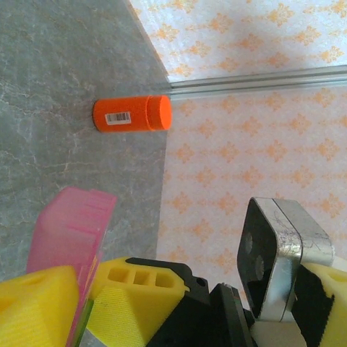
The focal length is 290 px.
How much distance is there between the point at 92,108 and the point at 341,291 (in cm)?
41.6

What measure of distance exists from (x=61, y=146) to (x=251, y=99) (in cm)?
57.7

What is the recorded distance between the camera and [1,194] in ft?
0.93

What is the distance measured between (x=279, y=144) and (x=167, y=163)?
1.007 feet

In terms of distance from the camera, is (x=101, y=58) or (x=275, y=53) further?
(x=275, y=53)

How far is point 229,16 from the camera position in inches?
23.50

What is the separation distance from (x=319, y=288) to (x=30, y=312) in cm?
7.7

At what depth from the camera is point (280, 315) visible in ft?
0.36

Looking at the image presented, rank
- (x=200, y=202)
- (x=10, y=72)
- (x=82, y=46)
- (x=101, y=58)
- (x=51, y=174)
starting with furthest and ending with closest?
(x=200, y=202) → (x=101, y=58) → (x=82, y=46) → (x=51, y=174) → (x=10, y=72)

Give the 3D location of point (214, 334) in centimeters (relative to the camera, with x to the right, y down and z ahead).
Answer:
(2.1, 8.1, 14.1)

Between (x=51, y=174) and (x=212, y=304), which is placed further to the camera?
(x=51, y=174)

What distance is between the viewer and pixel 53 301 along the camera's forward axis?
3.17 inches

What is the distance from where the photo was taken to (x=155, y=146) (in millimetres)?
679

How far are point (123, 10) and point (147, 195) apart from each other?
36.8 cm

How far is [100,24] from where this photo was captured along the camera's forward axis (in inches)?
17.83

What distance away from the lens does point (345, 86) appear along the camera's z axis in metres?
0.72

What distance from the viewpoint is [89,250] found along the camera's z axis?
3.60 inches

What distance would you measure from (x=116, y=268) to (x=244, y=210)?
0.60 metres

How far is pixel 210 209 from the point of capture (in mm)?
735

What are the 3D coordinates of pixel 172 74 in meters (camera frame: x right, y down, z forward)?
(-0.003, -0.282, 0.807)

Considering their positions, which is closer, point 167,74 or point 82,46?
point 82,46

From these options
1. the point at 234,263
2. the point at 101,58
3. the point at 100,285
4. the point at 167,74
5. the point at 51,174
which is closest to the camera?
the point at 100,285

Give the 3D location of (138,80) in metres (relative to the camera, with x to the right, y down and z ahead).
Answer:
(-0.072, -0.192, 0.589)
